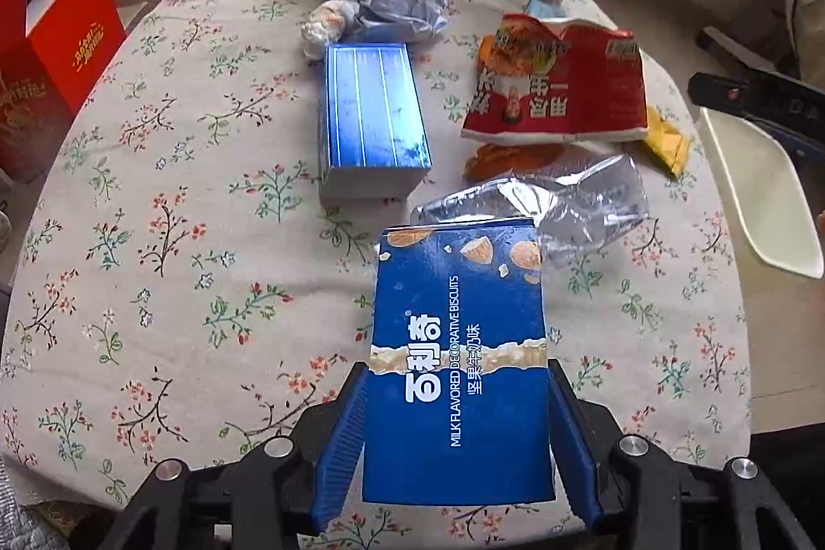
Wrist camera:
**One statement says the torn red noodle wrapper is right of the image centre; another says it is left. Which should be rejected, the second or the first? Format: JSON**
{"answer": "the second"}

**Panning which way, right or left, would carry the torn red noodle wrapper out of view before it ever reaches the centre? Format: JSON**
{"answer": "left"}

